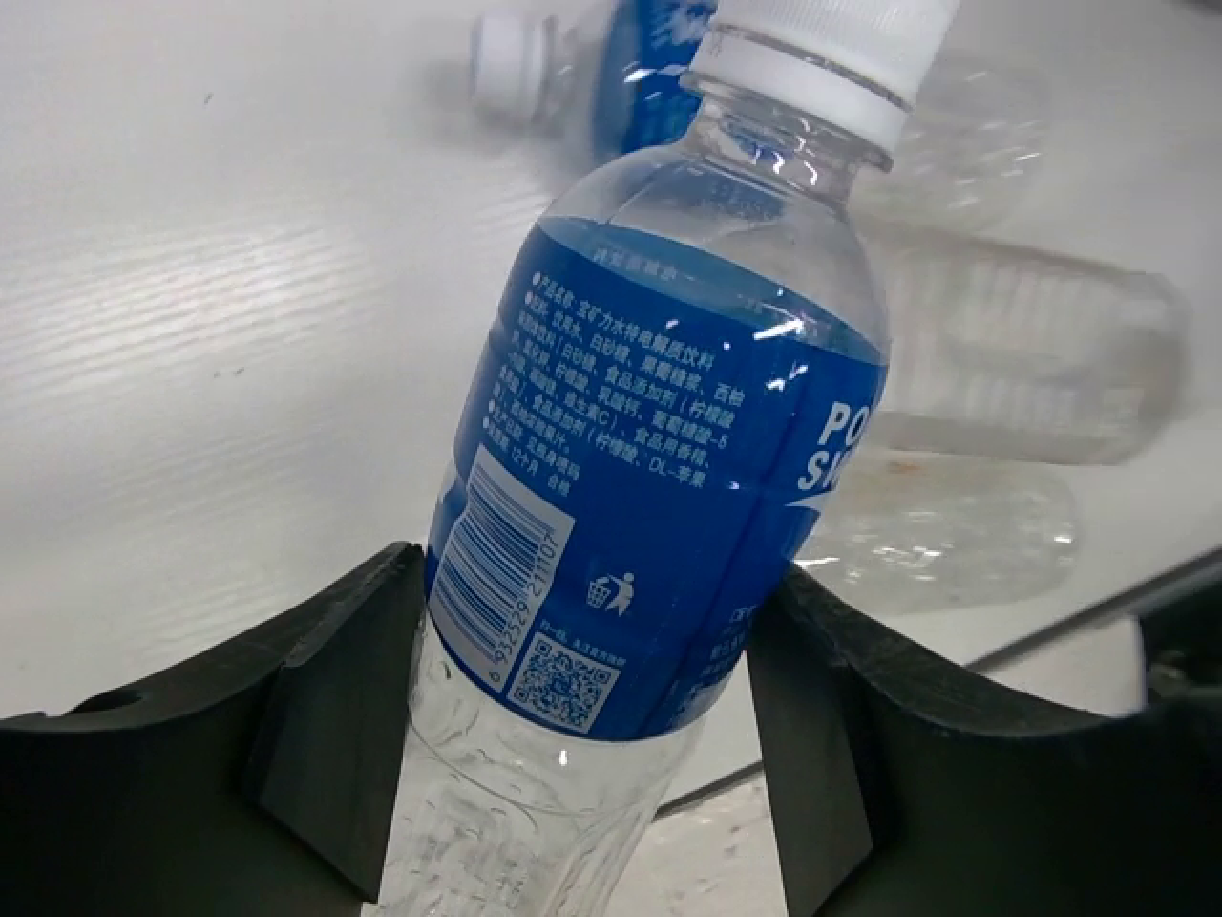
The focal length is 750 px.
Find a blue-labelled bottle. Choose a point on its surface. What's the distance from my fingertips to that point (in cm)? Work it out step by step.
Where the fingertips would meet: pixel (587, 550), depth ≈ 14.9 cm
Blue-labelled bottle: pixel (676, 390), depth ≈ 9.7 cm
Ahead = object depth − fingertip depth = 9.7 − 14.9 = -5.2 cm
Right of the fingertips ≈ 1.4 cm
Down from the fingertips ≈ -2.6 cm
Straight-line distance = √(ahead² + right² + down²) = √((-5.2)² + 1.4² + (-2.6)²) = 6.0 cm
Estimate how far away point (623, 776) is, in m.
0.132
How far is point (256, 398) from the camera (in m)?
0.259
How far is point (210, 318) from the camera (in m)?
0.250
